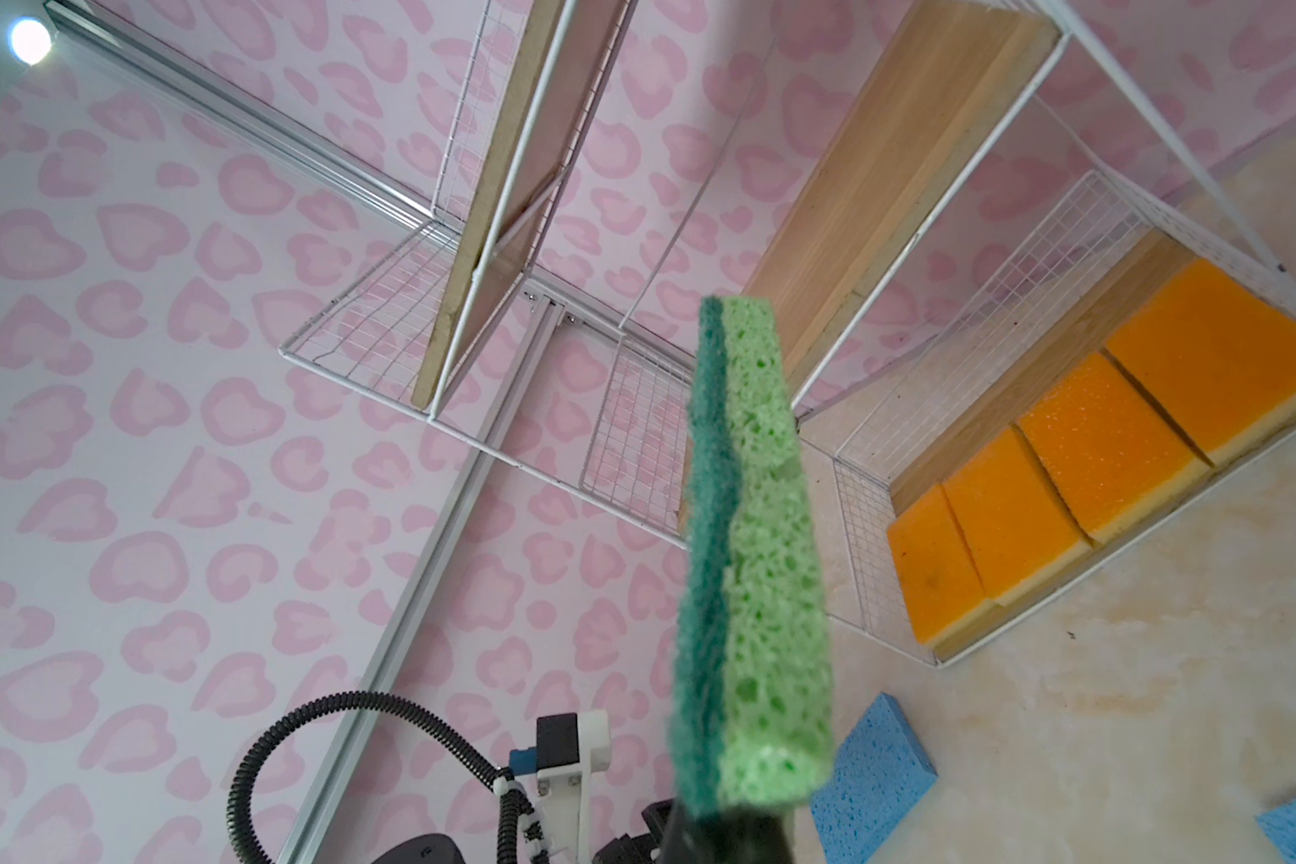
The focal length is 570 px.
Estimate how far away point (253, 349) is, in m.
0.64
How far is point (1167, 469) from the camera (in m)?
0.33
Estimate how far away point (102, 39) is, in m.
0.60
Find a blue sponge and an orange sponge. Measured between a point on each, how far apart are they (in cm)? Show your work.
Blue sponge: at (885, 776), depth ≈ 44.1 cm
Orange sponge: at (1234, 366), depth ≈ 31.7 cm
Gap across the image ≈ 31.7 cm
Depth gap = 44.1 - 31.7 = 12.4 cm
Distance = √(gap across the image² + depth gap²) = √(31.7² + 12.4²) = 34.0 cm
